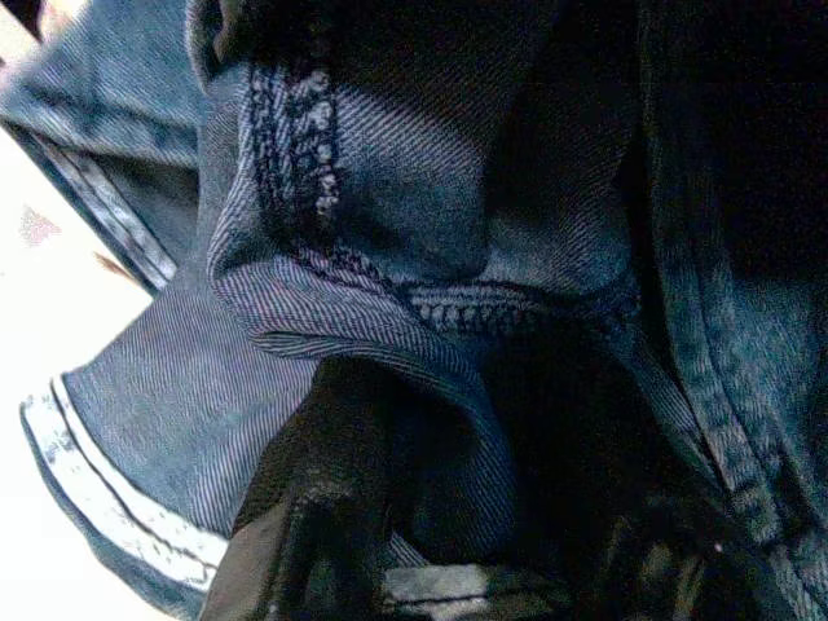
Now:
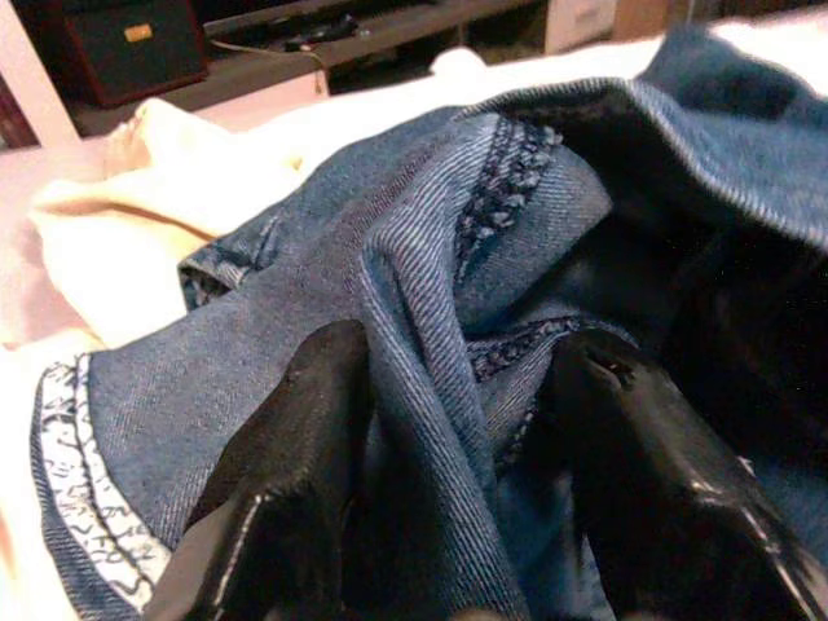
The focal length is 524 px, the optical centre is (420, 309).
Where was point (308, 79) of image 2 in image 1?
out of view
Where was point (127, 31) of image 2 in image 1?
out of view
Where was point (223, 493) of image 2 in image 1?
on the gripper
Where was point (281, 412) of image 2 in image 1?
on the gripper
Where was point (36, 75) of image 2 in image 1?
out of view
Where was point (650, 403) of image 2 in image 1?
on the gripper
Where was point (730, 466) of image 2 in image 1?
on the gripper
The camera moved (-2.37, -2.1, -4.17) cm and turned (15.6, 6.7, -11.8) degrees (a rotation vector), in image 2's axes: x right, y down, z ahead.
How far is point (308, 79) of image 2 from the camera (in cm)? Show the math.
Match in image 1: out of view, so can't triangulate
Estimated depth ≈ 116.8 cm
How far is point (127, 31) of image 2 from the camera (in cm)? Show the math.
Match in image 1: out of view, so can't triangulate
Estimated depth ≈ 93.5 cm
